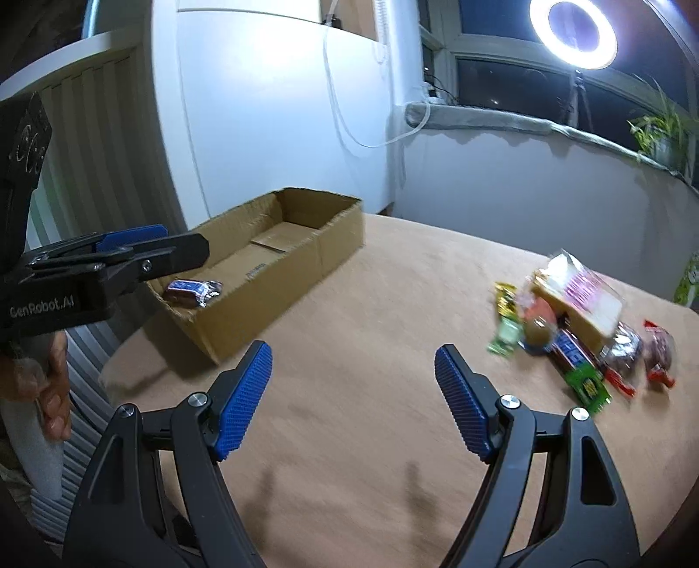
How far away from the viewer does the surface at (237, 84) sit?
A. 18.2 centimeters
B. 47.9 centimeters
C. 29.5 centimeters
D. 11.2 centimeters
C.
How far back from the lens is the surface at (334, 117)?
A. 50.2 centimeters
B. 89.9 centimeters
A.
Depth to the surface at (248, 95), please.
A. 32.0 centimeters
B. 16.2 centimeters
A.
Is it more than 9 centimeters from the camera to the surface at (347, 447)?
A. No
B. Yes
B.
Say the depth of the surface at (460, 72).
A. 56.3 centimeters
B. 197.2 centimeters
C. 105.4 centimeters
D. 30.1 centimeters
C.
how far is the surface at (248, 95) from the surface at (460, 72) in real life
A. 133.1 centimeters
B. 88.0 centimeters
A.
